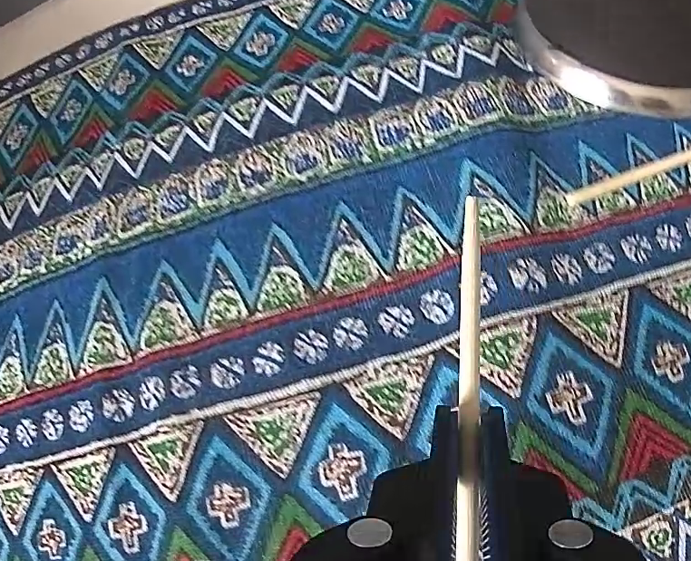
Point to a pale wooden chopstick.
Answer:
(470, 314)

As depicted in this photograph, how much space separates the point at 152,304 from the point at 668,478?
184mm

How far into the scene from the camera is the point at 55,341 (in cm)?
19.9

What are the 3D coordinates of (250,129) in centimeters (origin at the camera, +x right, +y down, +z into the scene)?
(-4.3, -6.5, 23.4)

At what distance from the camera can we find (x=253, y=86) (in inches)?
9.75

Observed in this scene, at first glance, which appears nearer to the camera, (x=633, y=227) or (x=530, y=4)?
(x=633, y=227)

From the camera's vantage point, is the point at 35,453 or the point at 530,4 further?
the point at 530,4

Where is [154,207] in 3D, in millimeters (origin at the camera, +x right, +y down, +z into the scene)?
(-80, -30, 222)

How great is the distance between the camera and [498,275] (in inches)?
7.01

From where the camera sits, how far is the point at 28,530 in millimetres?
163

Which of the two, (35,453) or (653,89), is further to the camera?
(653,89)

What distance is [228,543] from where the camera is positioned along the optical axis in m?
0.153

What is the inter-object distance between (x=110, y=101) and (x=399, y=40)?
15.0 cm

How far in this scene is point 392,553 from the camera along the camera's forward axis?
7.3 centimetres

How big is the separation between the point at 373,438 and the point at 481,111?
134 mm

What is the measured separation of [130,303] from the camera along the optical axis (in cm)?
20.1

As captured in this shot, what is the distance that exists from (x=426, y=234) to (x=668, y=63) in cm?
12.7

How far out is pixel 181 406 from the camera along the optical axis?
0.580 feet
